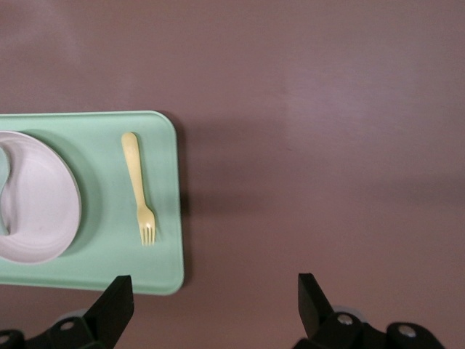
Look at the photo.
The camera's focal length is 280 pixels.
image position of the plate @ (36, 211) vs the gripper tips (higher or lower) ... higher
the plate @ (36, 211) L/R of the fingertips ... left
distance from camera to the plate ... 0.422m
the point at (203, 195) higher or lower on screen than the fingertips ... higher
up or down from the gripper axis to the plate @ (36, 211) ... down
